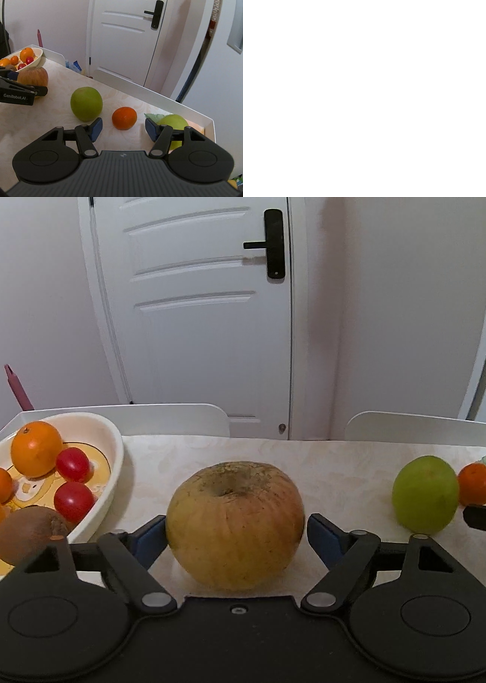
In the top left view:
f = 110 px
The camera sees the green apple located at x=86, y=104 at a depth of 15.6 cm.
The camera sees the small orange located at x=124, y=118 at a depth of 16.3 cm.
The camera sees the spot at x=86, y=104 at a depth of 15.6 cm.
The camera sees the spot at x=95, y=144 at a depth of 15.0 cm.
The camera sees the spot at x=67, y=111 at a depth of 18.5 cm.
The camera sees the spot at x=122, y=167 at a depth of 4.6 cm.
